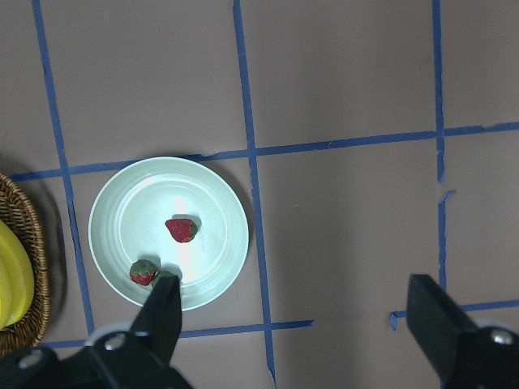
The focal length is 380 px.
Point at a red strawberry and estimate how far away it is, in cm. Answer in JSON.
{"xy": [182, 230], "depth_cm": 45.9}
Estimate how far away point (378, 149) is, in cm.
47.9
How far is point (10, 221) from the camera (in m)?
0.475
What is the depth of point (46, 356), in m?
0.094
